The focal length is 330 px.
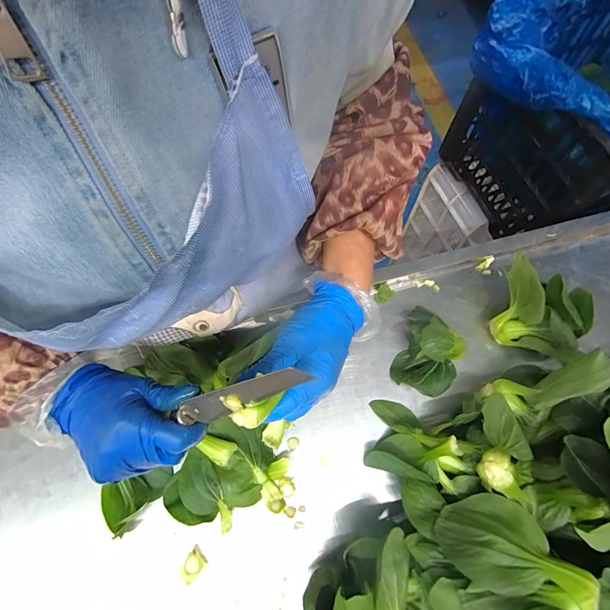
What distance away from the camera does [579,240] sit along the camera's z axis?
1.501 feet

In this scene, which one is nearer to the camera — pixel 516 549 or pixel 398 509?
pixel 516 549

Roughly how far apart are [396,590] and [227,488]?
18.0 centimetres

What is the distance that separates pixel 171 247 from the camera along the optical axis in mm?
193

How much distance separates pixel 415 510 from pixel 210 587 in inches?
9.33

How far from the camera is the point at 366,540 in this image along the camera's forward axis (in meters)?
0.311

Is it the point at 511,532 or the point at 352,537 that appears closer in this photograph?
the point at 511,532

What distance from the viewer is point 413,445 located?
0.351 metres

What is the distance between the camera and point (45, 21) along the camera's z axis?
119 millimetres

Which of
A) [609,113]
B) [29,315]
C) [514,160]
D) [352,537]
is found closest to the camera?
[29,315]

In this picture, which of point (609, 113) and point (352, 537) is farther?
point (609, 113)

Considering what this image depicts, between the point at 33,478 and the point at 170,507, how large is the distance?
0.171m

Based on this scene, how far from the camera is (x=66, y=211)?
6.65 inches

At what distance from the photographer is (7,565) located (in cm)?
34.8

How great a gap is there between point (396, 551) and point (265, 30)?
0.379 m

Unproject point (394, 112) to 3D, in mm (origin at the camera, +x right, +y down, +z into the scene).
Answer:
(78, -169, 294)

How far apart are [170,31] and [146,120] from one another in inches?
1.46

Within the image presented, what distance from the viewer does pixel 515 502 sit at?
281 mm

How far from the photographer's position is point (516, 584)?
24.0 centimetres

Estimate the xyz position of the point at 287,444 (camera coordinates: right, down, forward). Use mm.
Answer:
(-20, 160, 384)

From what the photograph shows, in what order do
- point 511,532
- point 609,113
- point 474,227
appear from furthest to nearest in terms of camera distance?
point 474,227 > point 609,113 > point 511,532

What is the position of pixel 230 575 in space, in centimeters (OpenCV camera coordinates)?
(-8.1, 29.1, 36.0)

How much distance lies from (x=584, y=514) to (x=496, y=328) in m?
0.188
